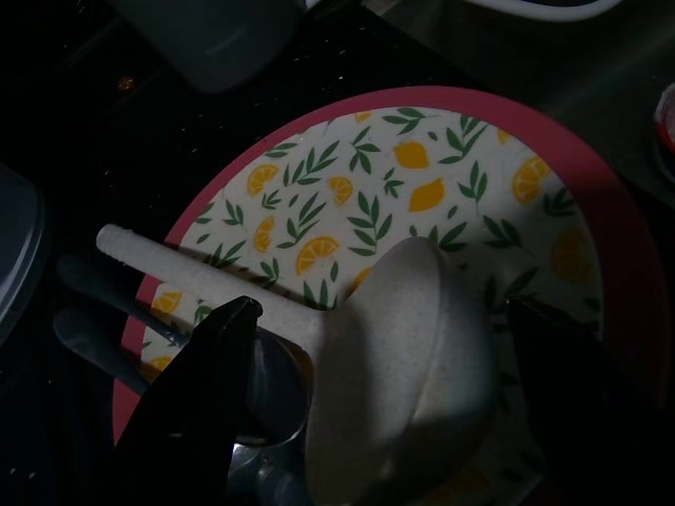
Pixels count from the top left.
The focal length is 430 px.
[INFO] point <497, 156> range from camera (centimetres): 17.7
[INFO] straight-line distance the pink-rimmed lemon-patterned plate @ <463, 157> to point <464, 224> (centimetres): 3.2
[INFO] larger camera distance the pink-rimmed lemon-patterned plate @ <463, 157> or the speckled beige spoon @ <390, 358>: pink-rimmed lemon-patterned plate
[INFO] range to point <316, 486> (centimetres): 11.1
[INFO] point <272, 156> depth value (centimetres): 23.6
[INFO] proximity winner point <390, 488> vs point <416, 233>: point <390, 488>
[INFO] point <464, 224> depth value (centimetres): 17.3
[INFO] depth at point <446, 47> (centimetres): 31.0
